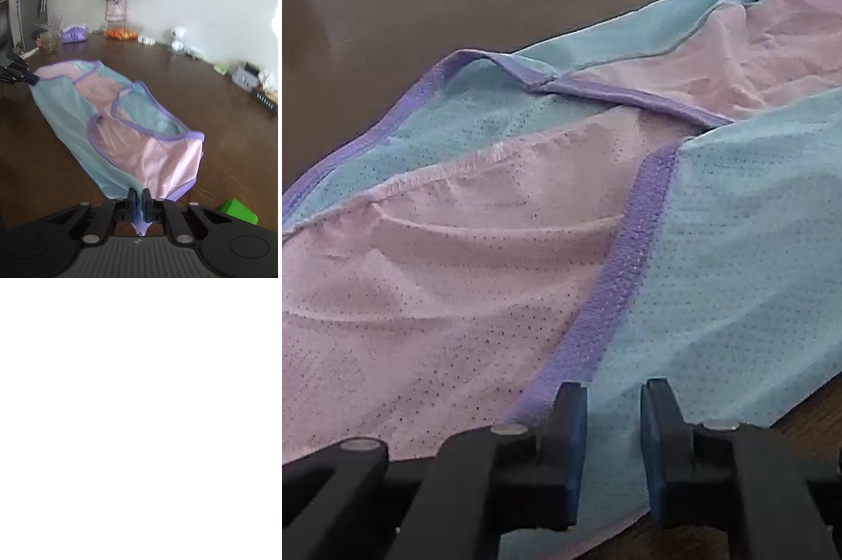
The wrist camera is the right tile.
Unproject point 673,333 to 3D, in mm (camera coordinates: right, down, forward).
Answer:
(31, 15, 185)

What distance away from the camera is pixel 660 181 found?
22.1 centimetres

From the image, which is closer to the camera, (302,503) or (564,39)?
(302,503)

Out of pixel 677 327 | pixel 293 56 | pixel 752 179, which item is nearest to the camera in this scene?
pixel 677 327

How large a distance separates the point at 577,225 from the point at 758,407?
0.09 m

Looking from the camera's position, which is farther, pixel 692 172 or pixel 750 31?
pixel 750 31

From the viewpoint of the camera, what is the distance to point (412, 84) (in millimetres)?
320

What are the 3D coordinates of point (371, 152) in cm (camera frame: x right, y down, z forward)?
(-7.9, -5.1, 26.8)

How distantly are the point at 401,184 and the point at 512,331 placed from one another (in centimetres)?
8.6

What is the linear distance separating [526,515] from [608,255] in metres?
0.12

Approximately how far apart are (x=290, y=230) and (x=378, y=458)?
171 millimetres

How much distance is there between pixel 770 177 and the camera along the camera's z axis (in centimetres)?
21.6

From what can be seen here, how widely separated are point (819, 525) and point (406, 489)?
5.4 cm

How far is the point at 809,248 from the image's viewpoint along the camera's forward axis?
0.655 feet

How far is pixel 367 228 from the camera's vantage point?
0.24 m

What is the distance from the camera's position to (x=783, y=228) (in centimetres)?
20.5

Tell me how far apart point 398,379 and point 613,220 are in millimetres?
85

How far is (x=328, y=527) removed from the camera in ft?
0.23

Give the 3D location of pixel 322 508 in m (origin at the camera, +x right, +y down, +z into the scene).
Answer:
(-0.029, 0.028, 0.076)

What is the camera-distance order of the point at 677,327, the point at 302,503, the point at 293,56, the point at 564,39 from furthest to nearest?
1. the point at 293,56
2. the point at 564,39
3. the point at 677,327
4. the point at 302,503

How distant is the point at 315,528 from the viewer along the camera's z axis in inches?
2.79

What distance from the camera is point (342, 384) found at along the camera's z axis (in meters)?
0.19

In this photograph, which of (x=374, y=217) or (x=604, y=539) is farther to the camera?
(x=374, y=217)
